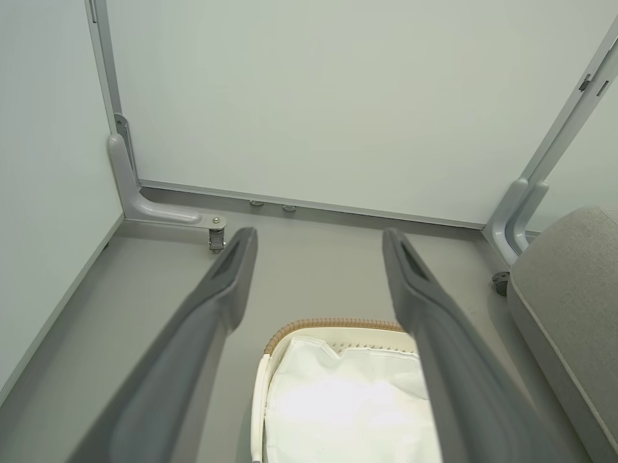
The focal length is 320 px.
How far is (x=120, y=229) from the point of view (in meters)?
0.732

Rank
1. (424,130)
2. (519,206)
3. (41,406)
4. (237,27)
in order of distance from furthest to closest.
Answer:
(519,206) > (424,130) > (237,27) > (41,406)

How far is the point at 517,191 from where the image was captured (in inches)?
31.41

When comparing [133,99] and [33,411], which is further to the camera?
[133,99]

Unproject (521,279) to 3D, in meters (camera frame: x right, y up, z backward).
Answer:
(0.438, -0.099, -0.638)

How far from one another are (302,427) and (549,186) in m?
0.840

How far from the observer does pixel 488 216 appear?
86.6cm

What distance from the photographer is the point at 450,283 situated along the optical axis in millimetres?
786

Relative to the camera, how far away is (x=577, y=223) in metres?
0.551

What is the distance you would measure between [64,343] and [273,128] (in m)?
0.560

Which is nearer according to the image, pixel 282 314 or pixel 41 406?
pixel 41 406

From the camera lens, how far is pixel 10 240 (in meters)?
0.367

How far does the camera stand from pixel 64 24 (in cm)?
39.3

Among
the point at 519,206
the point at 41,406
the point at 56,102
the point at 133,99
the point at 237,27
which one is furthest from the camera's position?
the point at 519,206

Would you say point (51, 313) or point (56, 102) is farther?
point (51, 313)

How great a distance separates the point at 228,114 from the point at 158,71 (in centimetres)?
15.4

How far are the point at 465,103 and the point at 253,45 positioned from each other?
461 mm

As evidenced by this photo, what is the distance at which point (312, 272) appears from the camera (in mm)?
737

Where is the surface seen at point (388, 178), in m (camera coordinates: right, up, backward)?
(0.200, 0.134, -0.776)

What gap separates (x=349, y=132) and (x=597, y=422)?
26.31 inches

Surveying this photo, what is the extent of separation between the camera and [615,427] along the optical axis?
16.97 inches

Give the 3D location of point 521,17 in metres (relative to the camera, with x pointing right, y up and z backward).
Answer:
(0.403, 0.406, -0.559)

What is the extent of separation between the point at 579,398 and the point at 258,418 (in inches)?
20.58
